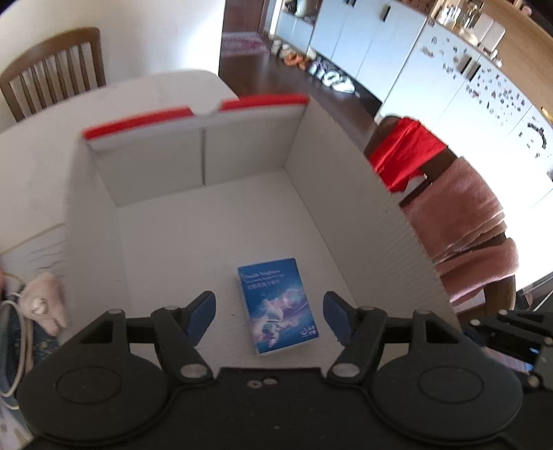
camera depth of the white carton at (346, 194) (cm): 21.7
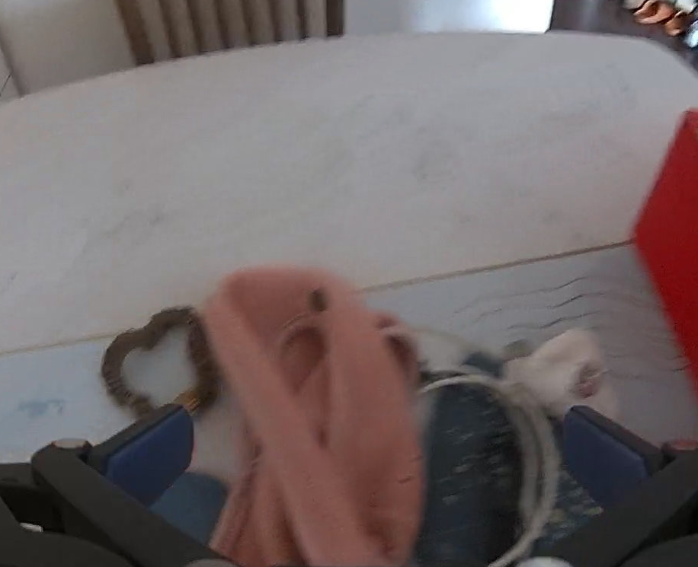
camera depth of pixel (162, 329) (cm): 29.4
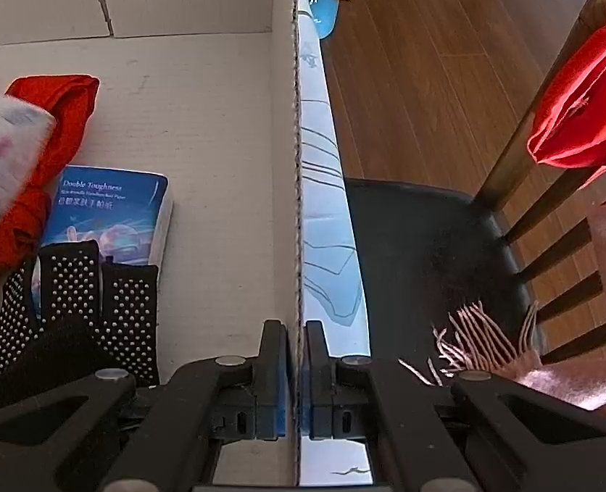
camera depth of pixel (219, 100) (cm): 28.1
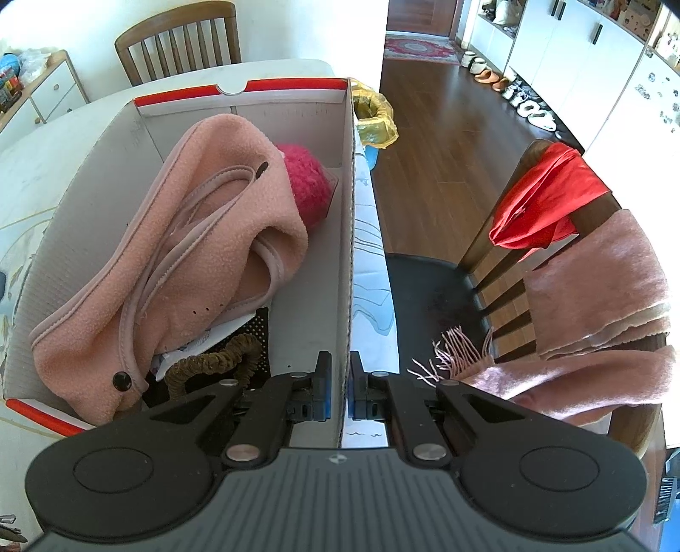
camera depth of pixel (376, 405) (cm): 9.6
